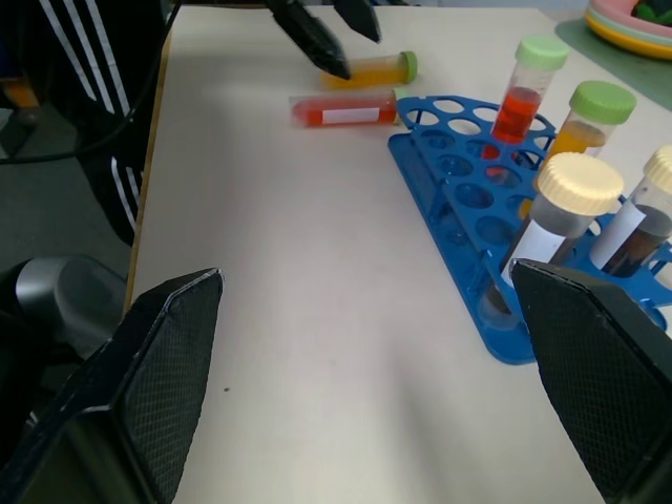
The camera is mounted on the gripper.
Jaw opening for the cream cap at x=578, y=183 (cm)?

3.3

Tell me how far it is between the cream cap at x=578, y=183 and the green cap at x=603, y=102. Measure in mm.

95

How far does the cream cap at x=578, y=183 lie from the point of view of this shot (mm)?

183

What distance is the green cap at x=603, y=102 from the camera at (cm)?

24.0

